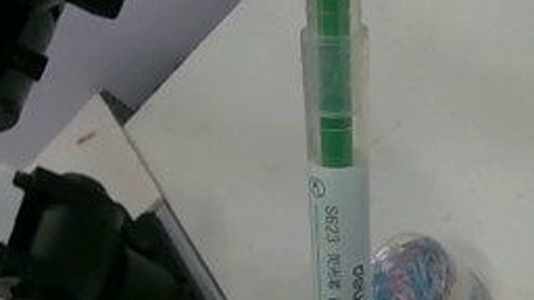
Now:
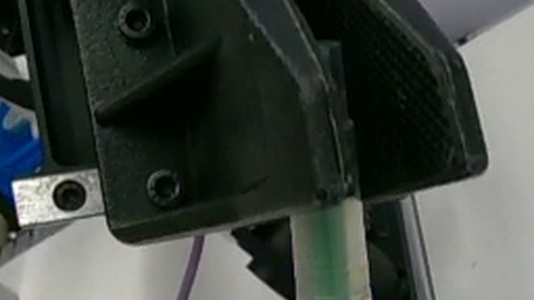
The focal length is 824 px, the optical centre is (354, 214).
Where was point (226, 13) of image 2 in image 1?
moved
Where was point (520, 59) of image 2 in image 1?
[235, 58]
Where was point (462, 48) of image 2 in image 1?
[179, 71]
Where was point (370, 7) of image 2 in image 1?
moved
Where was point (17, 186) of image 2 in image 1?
moved
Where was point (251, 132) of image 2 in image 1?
moved
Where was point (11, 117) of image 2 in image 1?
out of view
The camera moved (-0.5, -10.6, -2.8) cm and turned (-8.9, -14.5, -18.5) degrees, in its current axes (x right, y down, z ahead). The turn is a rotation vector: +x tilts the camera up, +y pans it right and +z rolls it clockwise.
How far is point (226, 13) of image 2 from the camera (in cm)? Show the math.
Match in image 1: it moved, so can't triangulate
Depth ~ 10.2 cm
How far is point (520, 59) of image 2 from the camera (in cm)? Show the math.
Match in image 1: (235, 58)
Lens distortion: small
With the camera's turn undone = (235, 58) rotated by (8.9, 14.5, 18.5) degrees = (521, -76)
Parallax in y = -76 - 59 = -135 px
Pixels from centre = -76 - 214 = -290 px
Depth = (focal length * move down - pixels from centre * move ahead) / parallax = (824 * (-10.6) - (-290) * (-2.8)) / (-135) = (-8734.4 - 812) / (-135) = -9546.4 / (-135) = 70.7 cm
